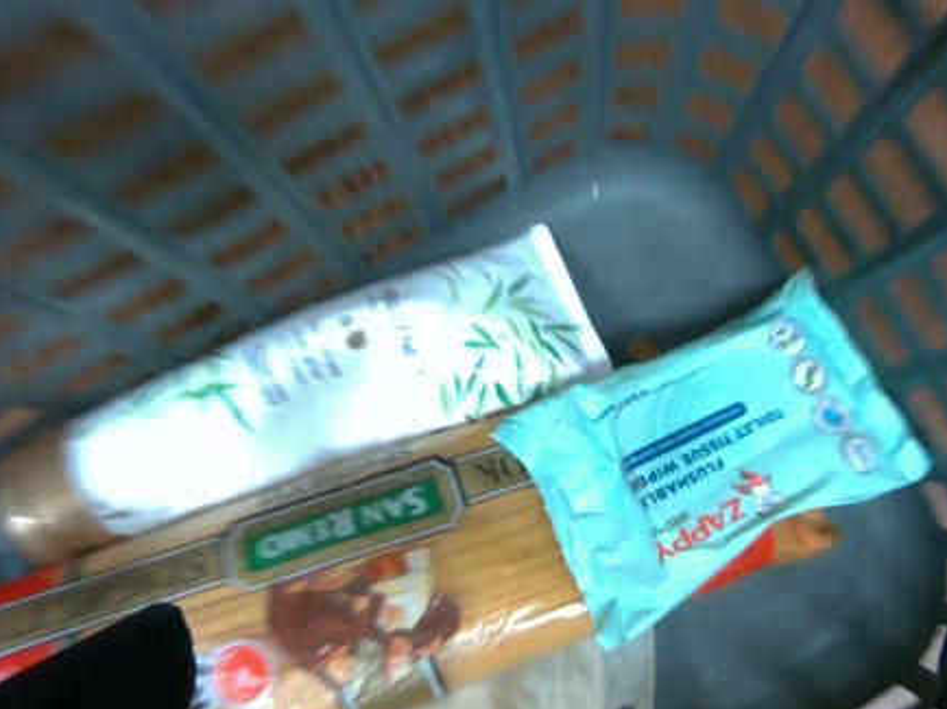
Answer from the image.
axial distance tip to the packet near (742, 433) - 0.132 m.
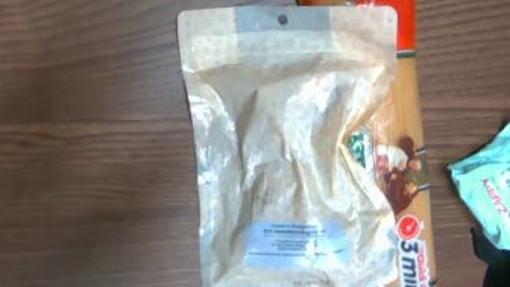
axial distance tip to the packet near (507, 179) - 0.258 m.
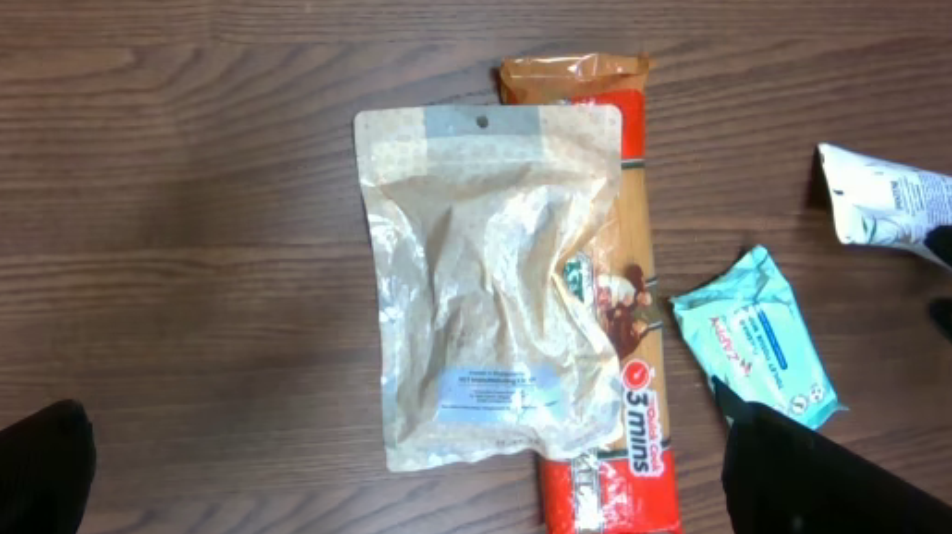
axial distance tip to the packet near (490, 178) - 0.260 m.
